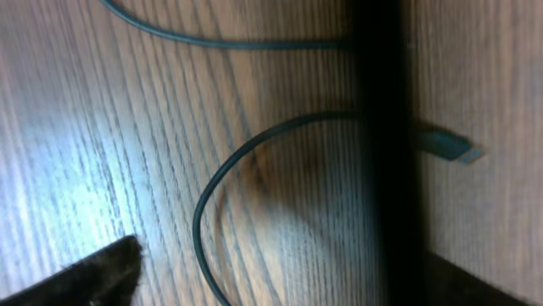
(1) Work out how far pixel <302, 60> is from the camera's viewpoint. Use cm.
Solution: 14.6 centimetres.
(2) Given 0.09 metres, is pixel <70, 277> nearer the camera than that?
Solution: Yes.
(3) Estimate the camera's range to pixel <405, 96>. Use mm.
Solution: 151 millimetres.
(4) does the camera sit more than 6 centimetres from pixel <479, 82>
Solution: Yes.
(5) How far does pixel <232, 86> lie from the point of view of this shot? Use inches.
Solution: 5.8 inches.
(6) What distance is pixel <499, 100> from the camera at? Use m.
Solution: 0.155 metres.
